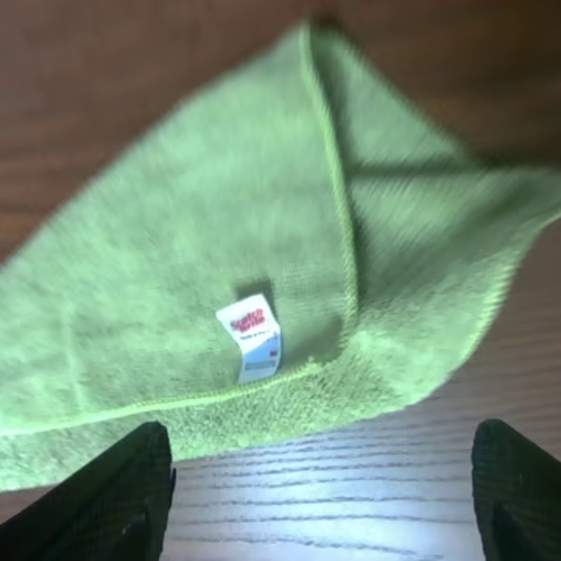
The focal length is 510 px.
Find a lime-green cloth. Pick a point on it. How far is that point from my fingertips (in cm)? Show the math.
Where the fingertips would meet: pixel (313, 463), depth ≈ 9.5 cm
Lime-green cloth: pixel (293, 189), depth ≈ 21.9 cm
Ahead = object depth − fingertip depth = 21.9 − 9.5 = 12.4 cm
Right of the fingertips ≈ -0.9 cm
Down from the fingertips ≈ -7.3 cm
Total distance = √(ahead² + right² + down²) = √(12.4² + (-0.9)² + (-7.3)²) = 14.4 cm
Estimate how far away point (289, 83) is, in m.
0.214
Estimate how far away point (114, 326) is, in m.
0.244
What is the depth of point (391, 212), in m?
0.211
